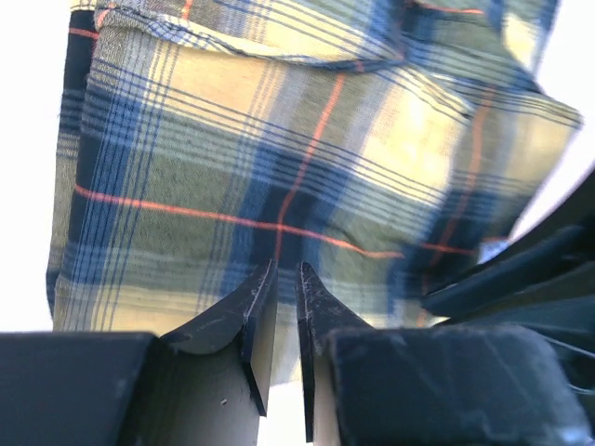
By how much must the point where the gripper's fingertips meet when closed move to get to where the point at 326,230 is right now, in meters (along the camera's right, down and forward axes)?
(0.020, -0.015, 0.049)

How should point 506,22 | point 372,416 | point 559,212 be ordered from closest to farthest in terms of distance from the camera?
point 372,416
point 559,212
point 506,22

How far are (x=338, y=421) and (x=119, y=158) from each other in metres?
0.149

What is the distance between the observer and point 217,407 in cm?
5.8

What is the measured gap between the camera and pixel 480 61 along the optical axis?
0.220m

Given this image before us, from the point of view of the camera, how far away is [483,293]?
0.642 ft

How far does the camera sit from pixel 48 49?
0.469 ft

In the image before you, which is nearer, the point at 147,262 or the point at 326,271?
the point at 147,262

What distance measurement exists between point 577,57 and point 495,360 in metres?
0.384

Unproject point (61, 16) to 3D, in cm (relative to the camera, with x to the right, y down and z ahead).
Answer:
(-9.4, -8.4, 14.3)

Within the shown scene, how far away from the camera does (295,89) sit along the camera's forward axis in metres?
0.174

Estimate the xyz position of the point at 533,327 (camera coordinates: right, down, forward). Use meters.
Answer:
(0.114, 0.049, 0.177)

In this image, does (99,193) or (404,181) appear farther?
(404,181)

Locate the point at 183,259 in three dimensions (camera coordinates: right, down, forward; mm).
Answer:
(-55, 15, 171)

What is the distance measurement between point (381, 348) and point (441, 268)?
0.733 ft

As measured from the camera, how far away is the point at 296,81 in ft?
0.567

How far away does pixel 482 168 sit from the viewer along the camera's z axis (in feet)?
0.750

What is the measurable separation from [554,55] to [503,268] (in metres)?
0.214

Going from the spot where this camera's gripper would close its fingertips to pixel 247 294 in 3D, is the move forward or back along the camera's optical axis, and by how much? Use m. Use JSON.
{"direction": "back", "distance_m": 0.045}

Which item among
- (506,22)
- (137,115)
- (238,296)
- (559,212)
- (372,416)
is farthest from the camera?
(506,22)

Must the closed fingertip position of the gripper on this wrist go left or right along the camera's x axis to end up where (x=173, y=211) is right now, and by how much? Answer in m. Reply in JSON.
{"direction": "left", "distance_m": 0.051}

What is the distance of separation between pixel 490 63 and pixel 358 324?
0.705ft

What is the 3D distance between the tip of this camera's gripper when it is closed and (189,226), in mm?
52

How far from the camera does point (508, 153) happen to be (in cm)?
23.1

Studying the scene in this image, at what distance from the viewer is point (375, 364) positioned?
3.2 cm

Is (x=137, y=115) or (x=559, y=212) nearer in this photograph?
(x=137, y=115)

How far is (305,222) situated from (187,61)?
3.69 inches
